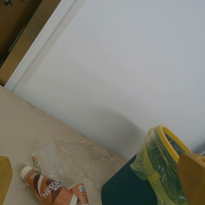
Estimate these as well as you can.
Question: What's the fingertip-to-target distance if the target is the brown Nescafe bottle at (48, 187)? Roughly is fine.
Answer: about 34 cm

